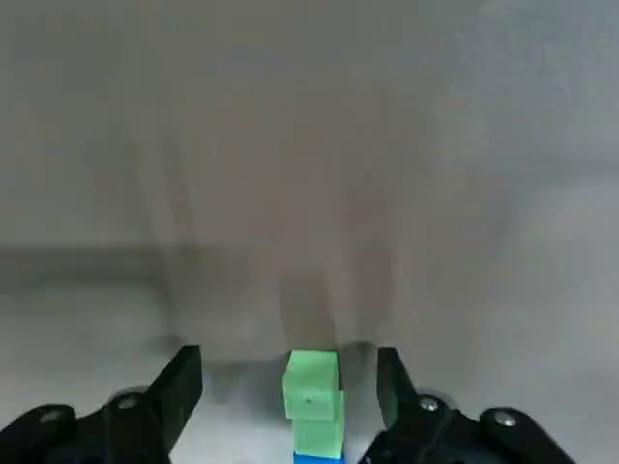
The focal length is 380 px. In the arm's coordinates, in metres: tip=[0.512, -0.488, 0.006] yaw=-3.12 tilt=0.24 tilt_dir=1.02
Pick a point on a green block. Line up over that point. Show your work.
Green block: at (310, 377)
Going straight down, the gripper lands at: (291, 358)
Offset right in the image ≈ 0.009 m
Offset up in the image ≈ -0.002 m
Image right, in the arm's axes = (cos(yaw), sin(yaw)) = (cos(-3.12), sin(-3.12)) = (-1.000, -0.022)
Image up, in the arm's axes = (-sin(yaw), cos(yaw)) = (0.022, -1.000)
Move = offset right · image right + offset up · image up = 0.009 · (-1.000, -0.022) + (-0.002) · (0.022, -1.000) = (-0.009, 0.002) m
Target = tip + move = (0.512, -0.488) + (-0.009, 0.002) = (0.503, -0.486) m
Length of the move = √((-0.009)² + 0.002²) = 0.009 m
Lined up to begin with (within 0.02 m)? 0.009 < 0.02, so yes
